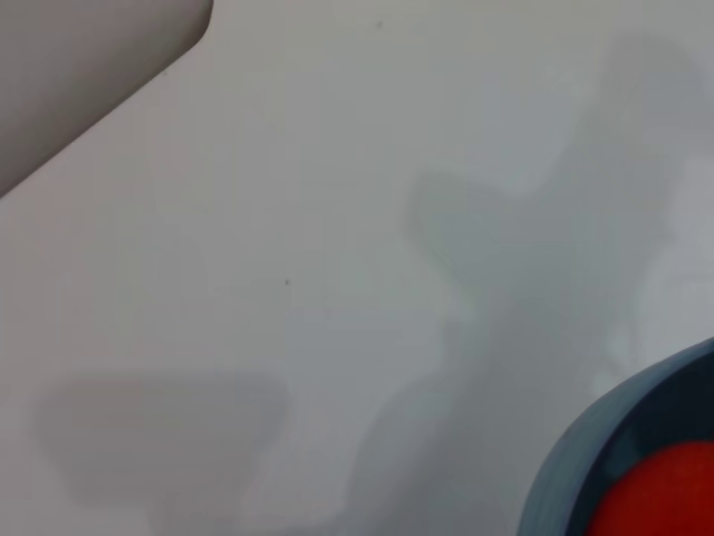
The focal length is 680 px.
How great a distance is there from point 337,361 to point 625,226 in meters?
0.171

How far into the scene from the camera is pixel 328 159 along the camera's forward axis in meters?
0.369

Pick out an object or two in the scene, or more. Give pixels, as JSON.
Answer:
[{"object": "orange", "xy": [657, 491]}]

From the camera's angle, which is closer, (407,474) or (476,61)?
(407,474)

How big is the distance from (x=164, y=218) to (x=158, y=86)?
9.1 centimetres

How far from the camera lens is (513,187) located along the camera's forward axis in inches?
14.49

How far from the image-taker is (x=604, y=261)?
0.348 meters

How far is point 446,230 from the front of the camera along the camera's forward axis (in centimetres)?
35.1

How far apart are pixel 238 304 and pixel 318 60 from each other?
6.57 inches

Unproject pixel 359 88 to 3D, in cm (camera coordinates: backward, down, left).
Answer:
(-39.6, -10.6, -0.6)

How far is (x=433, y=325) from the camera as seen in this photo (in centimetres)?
32.4

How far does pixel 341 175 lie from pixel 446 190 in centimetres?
5.7

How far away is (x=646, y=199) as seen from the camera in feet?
1.213

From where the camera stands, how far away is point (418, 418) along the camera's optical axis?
0.987ft

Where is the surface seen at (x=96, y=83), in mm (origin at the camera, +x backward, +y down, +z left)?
(-392, -107, 144)

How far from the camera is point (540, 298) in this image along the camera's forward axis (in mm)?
335

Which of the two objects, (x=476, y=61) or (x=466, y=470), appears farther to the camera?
(x=476, y=61)
